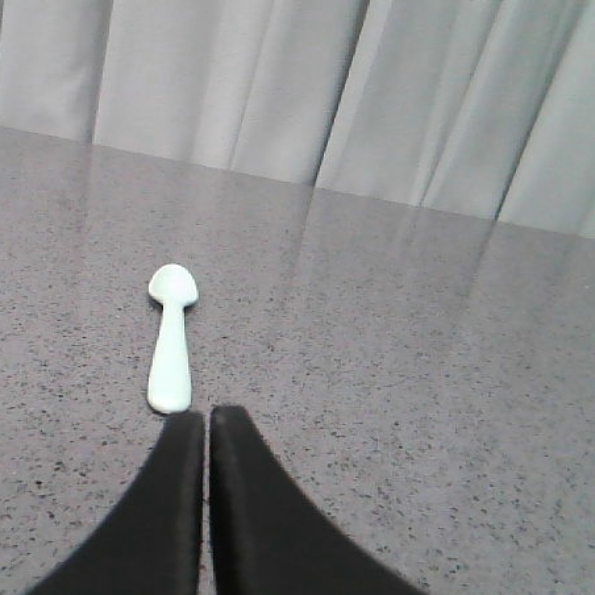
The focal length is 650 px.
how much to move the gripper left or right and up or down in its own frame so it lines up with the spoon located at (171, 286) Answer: 0.014 m left; 0.081 m down
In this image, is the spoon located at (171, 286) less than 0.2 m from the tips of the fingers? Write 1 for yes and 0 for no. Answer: 0
